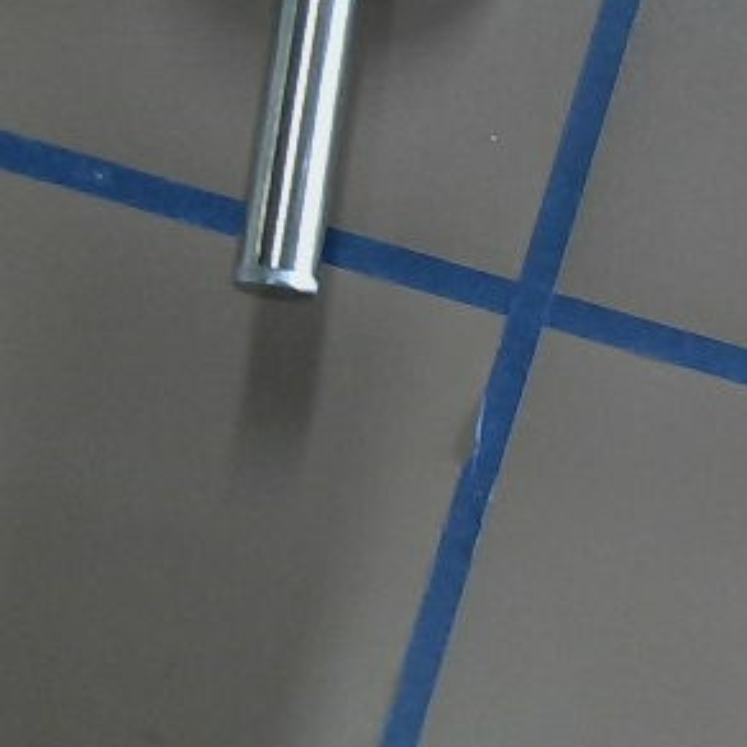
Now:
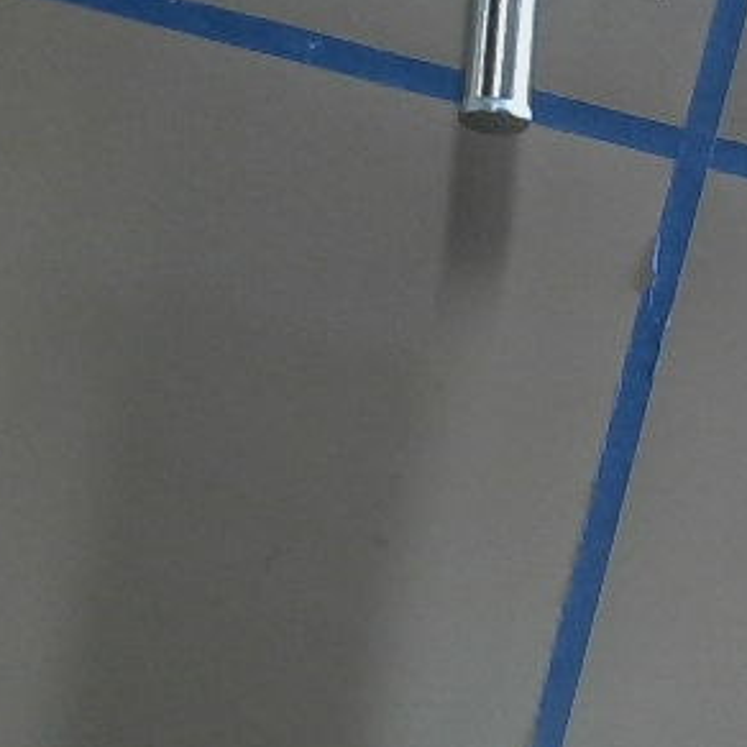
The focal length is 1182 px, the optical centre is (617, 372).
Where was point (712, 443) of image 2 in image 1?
[535, 633]
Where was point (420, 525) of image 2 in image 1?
[200, 719]
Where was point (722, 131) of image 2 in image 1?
[560, 287]
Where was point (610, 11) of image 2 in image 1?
[439, 149]
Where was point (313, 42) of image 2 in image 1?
[101, 171]
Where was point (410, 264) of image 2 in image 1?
[201, 424]
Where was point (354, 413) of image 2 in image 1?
[129, 590]
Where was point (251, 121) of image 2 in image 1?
[26, 257]
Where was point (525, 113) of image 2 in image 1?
[309, 284]
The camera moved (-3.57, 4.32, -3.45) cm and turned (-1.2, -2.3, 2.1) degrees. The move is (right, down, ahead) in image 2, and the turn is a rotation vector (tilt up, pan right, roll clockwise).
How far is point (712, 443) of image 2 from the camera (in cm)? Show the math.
Same point in image 1: (535, 633)
Lens distortion: small
Without the rotation = (535, 633) rotated by (1.2, 2.3, -2.1) degrees = (592, 609)
Parallax in y = 609 - 443 = 166 px
Pixels from centre = 609 - 372 = 237 px
Depth = (focal length * move down - pixels from centre * move ahead) / parallax = (1182 * 4.32 - 237 * (-3.45)) / 166 = (5106.24 - (-817.65)) / 166 = 5923.89 / 166 = 35.7 cm
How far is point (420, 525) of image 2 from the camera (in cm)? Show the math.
Same point in image 1: (200, 719)
Lens distortion: small
Without the rotation = (200, 719) rotated by (1.2, 2.3, -2.1) degrees = (267, 702)
Parallax in y = 702 - 525 = 177 px
Pixels from centre = 702 - 372 = 330 px
Depth = (focal length * move down - pixels from centre * move ahead) / parallax = (1182 * 4.32 - 330 * (-3.45)) / 177 = (5106.24 - (-1138.5)) / 177 = 6244.74 / 177 = 35.3 cm
